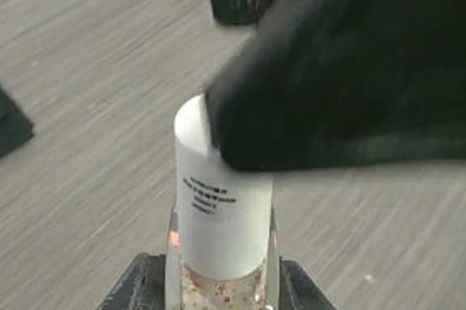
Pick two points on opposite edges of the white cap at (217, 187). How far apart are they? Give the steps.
Actual size ≈ 1.5 cm
Opposite edges: (177, 188), (271, 186)
Size in the image = √((271 − 177)² + (188 − 186)²) = 94 px
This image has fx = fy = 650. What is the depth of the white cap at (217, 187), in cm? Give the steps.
Depth = focal length × actual size ÷ size in the image = 650 × 1.5 ÷ 94 = 10.4 cm
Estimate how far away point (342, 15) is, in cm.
6.9
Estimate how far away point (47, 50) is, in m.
0.574
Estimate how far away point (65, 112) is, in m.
0.548
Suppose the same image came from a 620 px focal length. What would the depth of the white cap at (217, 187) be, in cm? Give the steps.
Depth = focal length × actual size ÷ size in the image = 620 × 1.5 ÷ 94 = 9.9 cm
